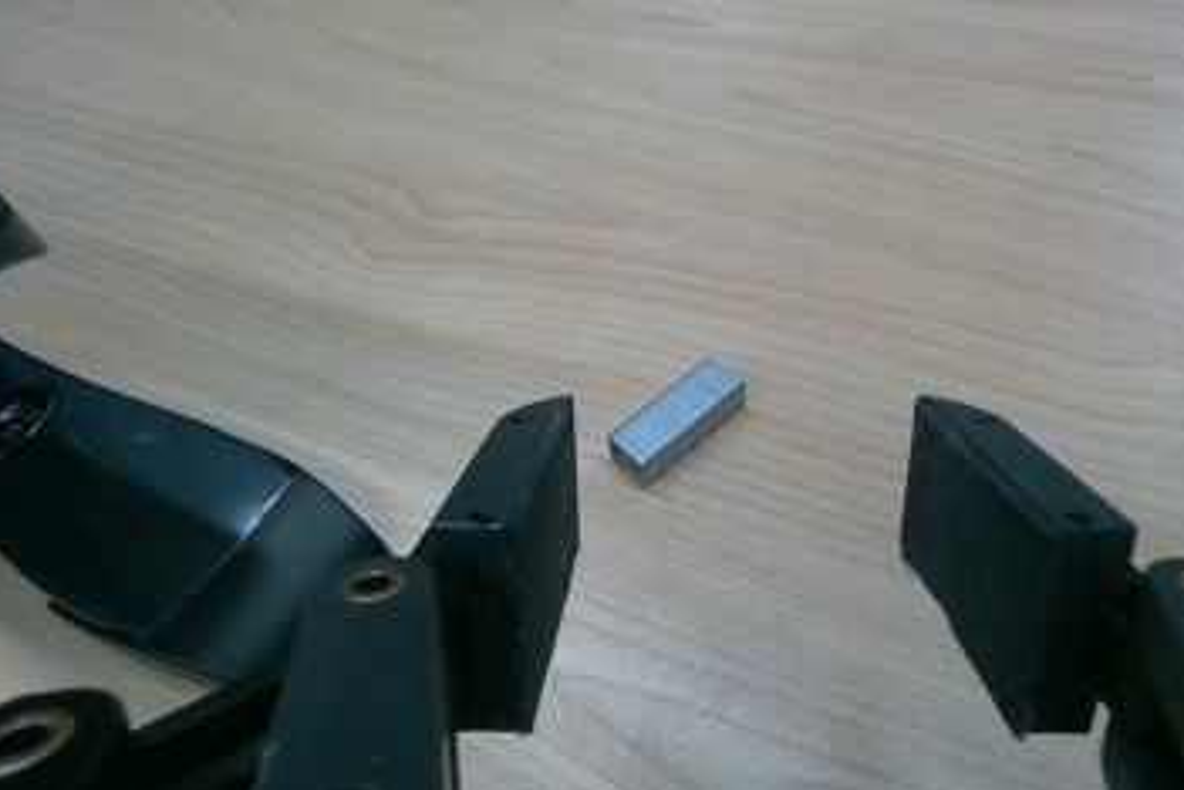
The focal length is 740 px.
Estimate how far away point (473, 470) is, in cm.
8.3
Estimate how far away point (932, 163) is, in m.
0.249
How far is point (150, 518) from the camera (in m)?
0.162
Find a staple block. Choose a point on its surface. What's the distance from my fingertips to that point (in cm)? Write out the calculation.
Where the fingertips would meet: pixel (738, 447), depth: about 11.2 cm
Staple block: pixel (676, 416), depth: about 17.6 cm
Forward = object depth - fingertip depth = 17.6 - 11.2 = 6.4 cm
Right of the fingertips: about -1.0 cm
Down from the fingertips: about -0.4 cm
Distance = sqrt(forward^2 + right^2 + down^2) = sqrt(6.4^2 + (-1.0)^2 + (-0.4)^2) = 6.5 cm
